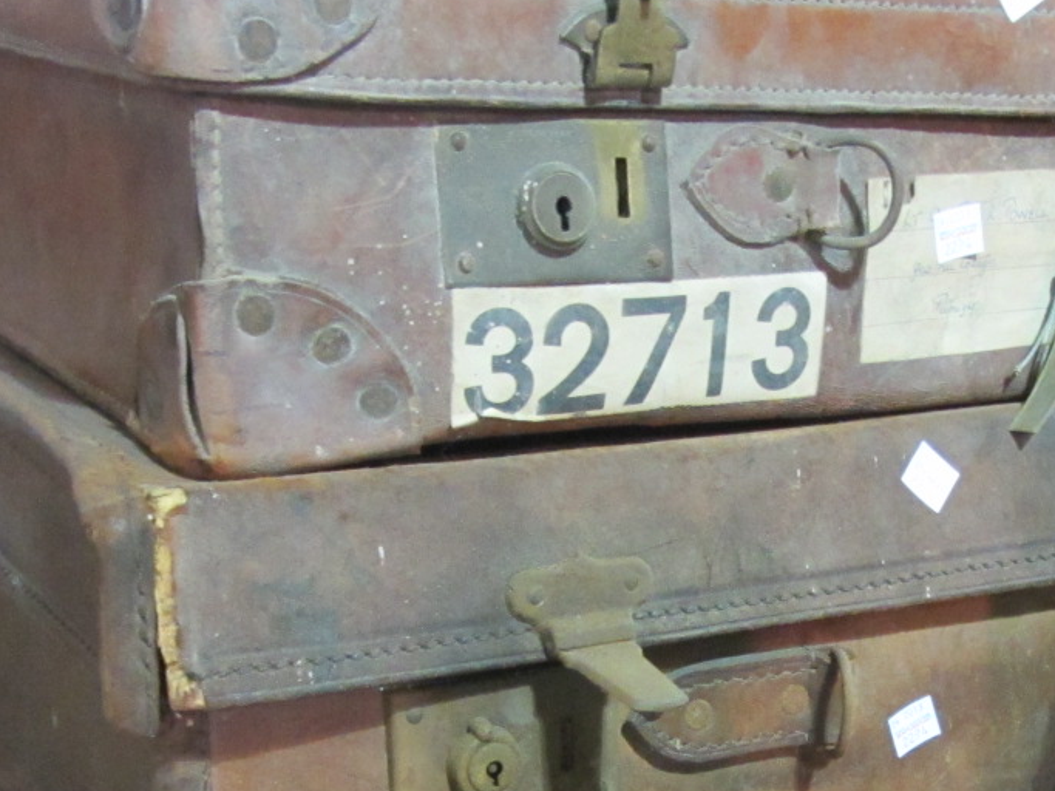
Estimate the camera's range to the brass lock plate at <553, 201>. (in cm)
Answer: 99.6 centimetres
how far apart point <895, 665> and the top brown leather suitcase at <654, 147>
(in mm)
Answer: 241 millimetres
